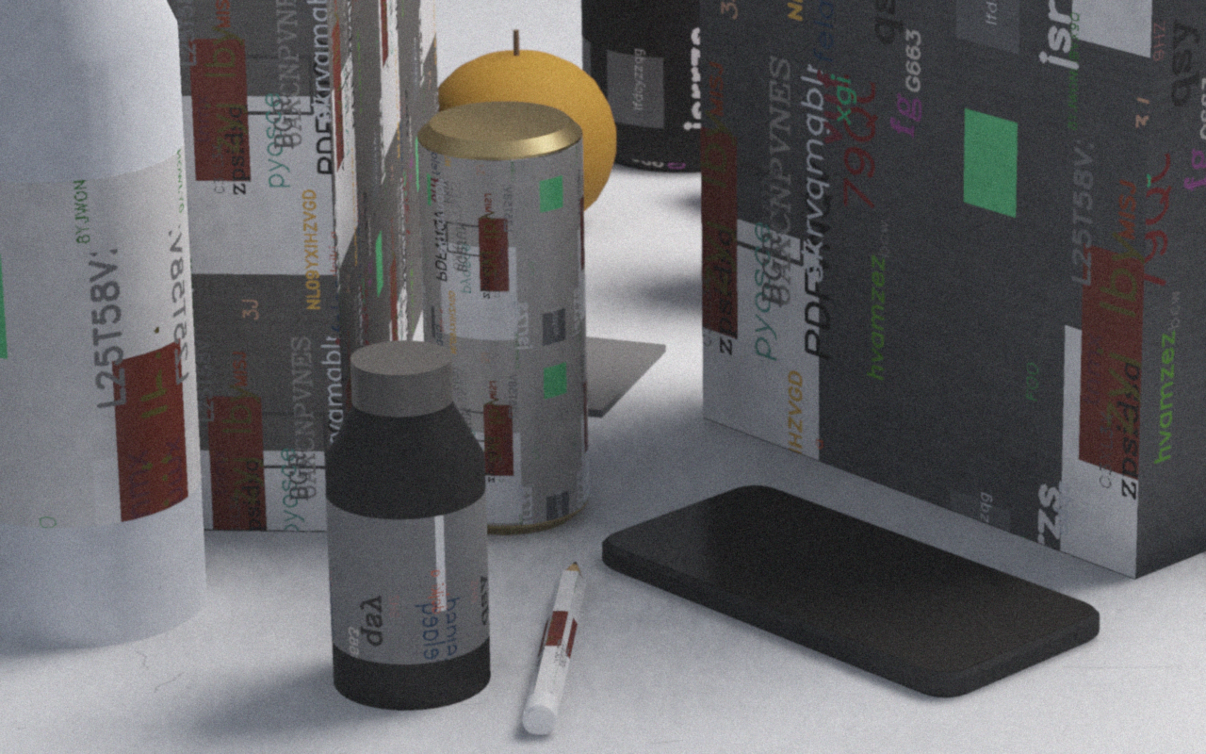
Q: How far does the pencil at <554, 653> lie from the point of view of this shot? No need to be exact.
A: 1.3 meters
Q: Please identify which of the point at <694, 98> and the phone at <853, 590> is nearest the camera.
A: the phone at <853, 590>
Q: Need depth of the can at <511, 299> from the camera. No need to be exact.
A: 1.4 meters
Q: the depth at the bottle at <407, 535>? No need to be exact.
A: 1.3 meters
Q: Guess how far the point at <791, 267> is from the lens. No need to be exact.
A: 1.5 meters
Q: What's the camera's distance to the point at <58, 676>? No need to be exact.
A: 1.3 meters
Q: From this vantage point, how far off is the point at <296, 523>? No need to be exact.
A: 1.4 meters
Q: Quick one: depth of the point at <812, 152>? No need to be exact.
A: 1.4 meters
